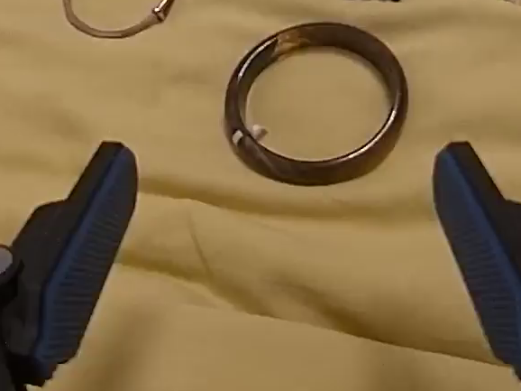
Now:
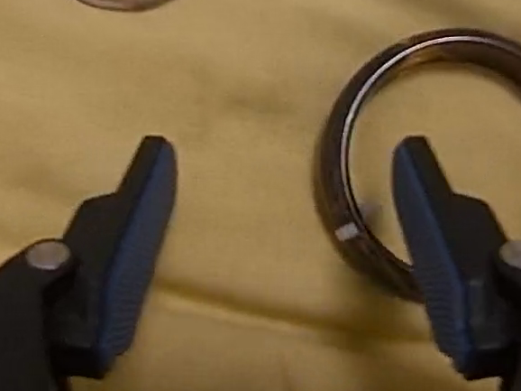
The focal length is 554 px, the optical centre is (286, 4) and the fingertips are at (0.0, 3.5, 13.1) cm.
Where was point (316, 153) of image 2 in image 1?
[224, 102]
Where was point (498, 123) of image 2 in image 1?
[349, 80]
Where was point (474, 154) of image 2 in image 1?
[334, 100]
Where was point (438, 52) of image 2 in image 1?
[301, 39]
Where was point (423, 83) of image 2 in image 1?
[295, 60]
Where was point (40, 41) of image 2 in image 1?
[66, 58]
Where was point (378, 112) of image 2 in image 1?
[263, 77]
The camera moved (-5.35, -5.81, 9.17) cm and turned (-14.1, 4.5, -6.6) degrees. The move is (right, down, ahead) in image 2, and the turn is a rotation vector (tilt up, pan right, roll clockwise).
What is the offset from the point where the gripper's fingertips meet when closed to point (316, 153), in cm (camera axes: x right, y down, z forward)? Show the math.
Same point in image 1: (224, 102)
Lens distortion: small
Without the rotation = (224, 102) rotated by (14.1, -4.5, 6.6) degrees = (177, -45)
Parallax in y = -45 − 153 = -198 px
Pixels from centre = -45 − 4 = -49 px
Depth = (focal length × move down − pixels from centre × move ahead) ÷ parallax = (554 × (-5.81) − (-49) × 9.17) ÷ (-198) = (-3218.74 − (-449.33)) ÷ (-198) = -2769.41 ÷ (-198) = 14.0 cm
Right of the camera = (x − centre x) × depth ÷ focal length = (316 − 286) × 14.0 ÷ 554 = 0.8 cm
Down from the camera = (y − centre y) × depth ÷ focal length = (153 − 4) × 14.0 ÷ 554 = 3.8 cm
Offset = (right, down, depth) − fingertips = (0.8, 3.8, 14.0) − (0.0, 3.5, 13.1) = (0.8, 0.3, 0.9) cm
Between the fingers? maybe
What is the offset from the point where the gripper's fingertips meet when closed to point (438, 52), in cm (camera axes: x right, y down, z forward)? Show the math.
Same point in image 1: (301, 39)
Lens distortion: small
Without the rotation = (301, 39) rotated by (14.1, -4.5, 6.6) degrees = (261, -99)
Parallax in x = 261 − 438 = -177 px
Pixels from centre = 261 − 286 = -25 px
Depth = (focal length × move right − pixels from centre × move ahead) ÷ parallax = (554 × (-5.35) − (-25) × 9.17) ÷ (-177) = (-2963.9 − (-229.25)) ÷ (-177) = -2734.65 ÷ (-177) = 15.5 cm
Right of the camera ≈ 4.4 cm
Down from the camera ≈ 1.4 cm
Offset = (right, down, depth) − fingertips = (4.4, 1.4, 15.5) − (0.0, 3.5, 13.1) = (4.4, -2.1, 2.4) cm
Between the fingers? no
